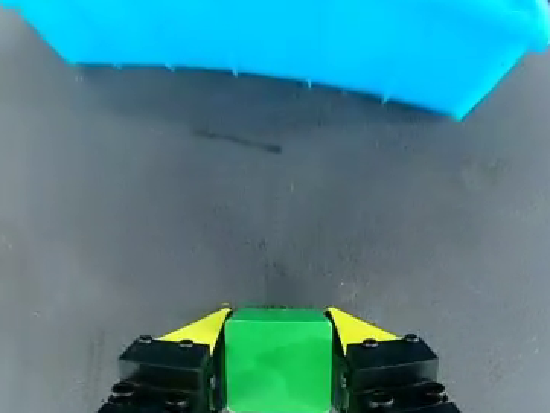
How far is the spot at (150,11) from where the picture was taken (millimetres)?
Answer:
The depth of the spot at (150,11) is 99 mm.
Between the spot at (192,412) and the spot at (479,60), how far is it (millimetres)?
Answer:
In the real scene, the spot at (479,60) and the spot at (192,412) are separated by 133 mm, point to point.
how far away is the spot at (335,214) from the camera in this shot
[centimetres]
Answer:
Looking through the camera, the spot at (335,214) is about 12.2 cm away.
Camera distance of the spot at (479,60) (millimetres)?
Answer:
From where the picture was taken, the spot at (479,60) is about 86 mm away.
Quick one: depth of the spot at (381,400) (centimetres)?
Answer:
From the viewpoint of this photo, the spot at (381,400) is 6.1 cm away.
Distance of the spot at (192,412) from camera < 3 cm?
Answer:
no
